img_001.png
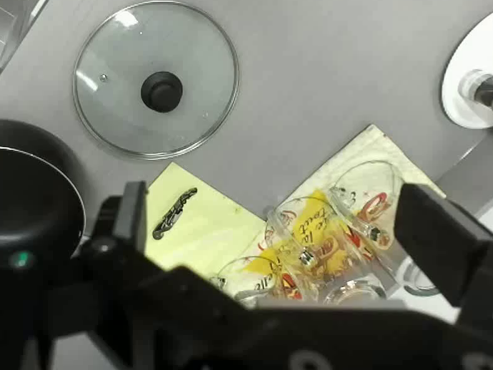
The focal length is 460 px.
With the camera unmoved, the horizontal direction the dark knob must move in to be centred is right.
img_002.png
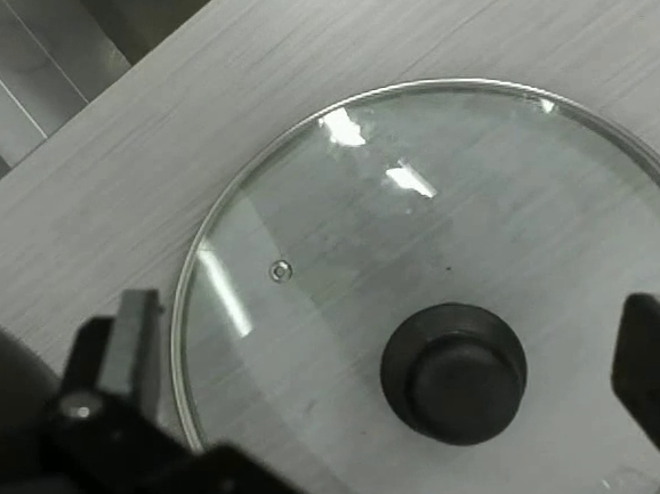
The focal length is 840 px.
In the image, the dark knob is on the right.
